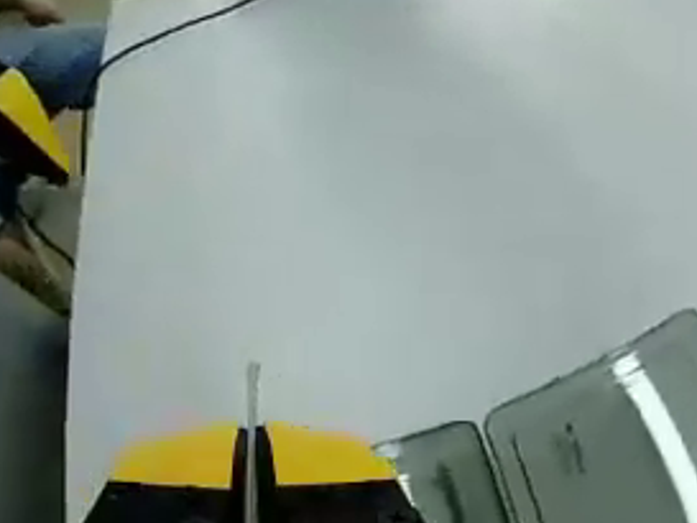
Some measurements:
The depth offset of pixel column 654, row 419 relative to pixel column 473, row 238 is -0.142 m.
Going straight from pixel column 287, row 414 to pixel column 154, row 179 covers 0.210 m.
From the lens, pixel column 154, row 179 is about 0.379 m away.
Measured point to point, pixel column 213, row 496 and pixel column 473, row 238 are 0.293 m apart.
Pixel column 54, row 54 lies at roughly 0.906 m from the camera.
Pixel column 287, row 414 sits 0.271 m from the camera.
